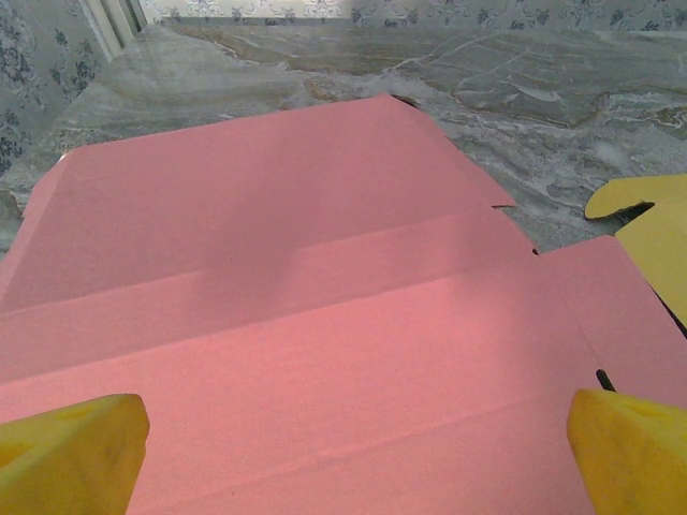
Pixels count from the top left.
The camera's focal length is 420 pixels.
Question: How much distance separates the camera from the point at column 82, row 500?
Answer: roughly 7.3 cm

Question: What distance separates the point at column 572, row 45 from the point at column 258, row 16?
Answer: roughly 28.3 cm

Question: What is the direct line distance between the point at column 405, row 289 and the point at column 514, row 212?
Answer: roughly 10.3 cm

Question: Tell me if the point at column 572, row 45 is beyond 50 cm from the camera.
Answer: no

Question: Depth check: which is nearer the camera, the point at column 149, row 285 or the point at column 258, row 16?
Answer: the point at column 149, row 285

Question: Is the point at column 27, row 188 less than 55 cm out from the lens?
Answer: yes

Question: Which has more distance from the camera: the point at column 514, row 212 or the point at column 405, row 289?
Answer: the point at column 514, row 212

